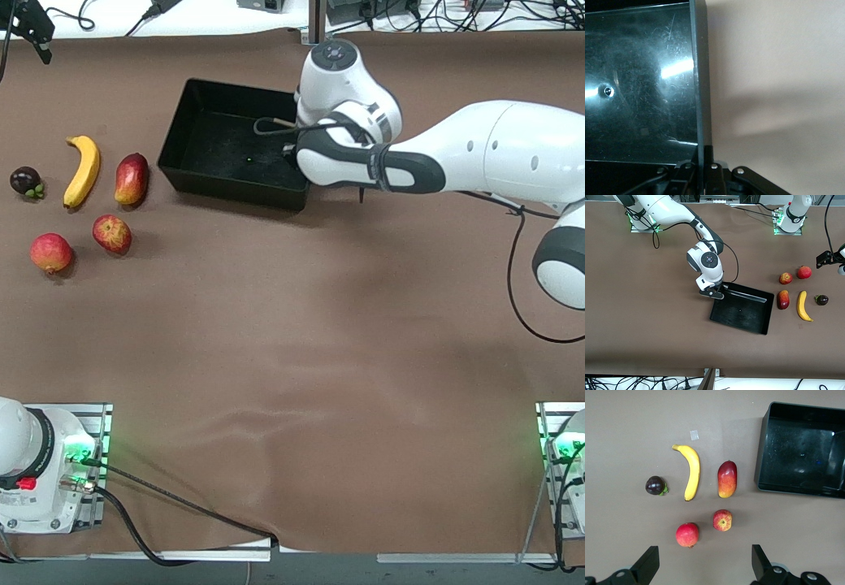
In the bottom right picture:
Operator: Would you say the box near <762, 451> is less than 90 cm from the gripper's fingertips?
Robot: yes
